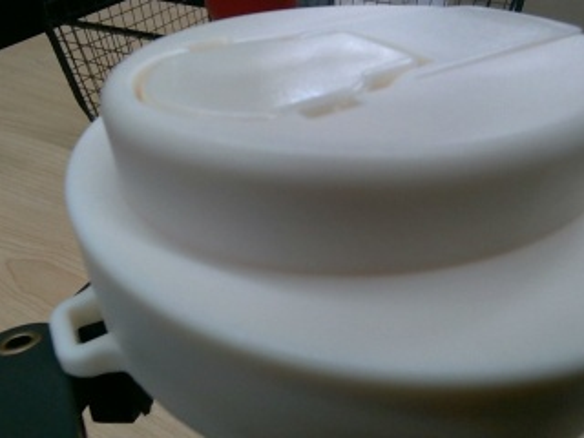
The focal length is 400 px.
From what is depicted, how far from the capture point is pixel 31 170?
1.108ft

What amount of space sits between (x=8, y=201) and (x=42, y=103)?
15.5 centimetres

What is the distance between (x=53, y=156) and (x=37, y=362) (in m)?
0.33

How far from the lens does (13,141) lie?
37.1 centimetres

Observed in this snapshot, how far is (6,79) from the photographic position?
0.46 metres

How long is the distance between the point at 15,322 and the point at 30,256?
5.2cm

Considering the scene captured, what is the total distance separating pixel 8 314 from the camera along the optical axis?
23.9 centimetres

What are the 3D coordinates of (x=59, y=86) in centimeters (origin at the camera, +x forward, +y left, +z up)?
(44.3, 25.3, 14.4)

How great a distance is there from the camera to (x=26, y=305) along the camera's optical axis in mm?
242

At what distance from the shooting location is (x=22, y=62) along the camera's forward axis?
0.49 metres

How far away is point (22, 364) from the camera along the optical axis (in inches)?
2.74

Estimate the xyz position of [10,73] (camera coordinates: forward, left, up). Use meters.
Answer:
(0.472, 0.324, 0.167)

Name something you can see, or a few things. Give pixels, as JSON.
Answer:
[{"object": "lid", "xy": [365, 208]}]

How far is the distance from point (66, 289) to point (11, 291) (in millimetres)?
34

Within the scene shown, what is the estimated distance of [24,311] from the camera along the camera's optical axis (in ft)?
0.79
